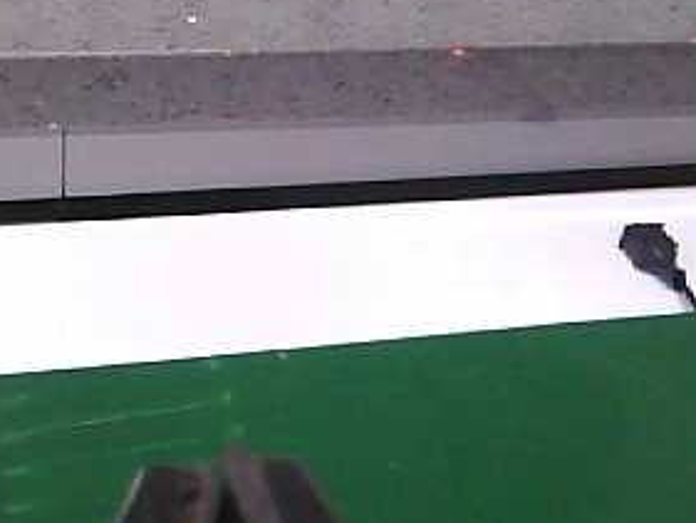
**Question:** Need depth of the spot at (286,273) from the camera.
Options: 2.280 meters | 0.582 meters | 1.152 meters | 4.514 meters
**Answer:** 0.582 meters

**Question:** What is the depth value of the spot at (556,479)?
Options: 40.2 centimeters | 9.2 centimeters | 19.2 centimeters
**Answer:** 40.2 centimeters

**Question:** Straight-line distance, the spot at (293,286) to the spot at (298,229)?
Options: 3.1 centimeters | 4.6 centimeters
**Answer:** 4.6 centimeters

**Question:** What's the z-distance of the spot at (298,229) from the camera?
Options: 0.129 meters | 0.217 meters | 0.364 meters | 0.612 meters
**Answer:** 0.612 meters

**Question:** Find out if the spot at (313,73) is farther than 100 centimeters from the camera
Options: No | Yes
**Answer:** No

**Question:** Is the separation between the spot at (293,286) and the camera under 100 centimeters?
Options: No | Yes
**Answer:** Yes

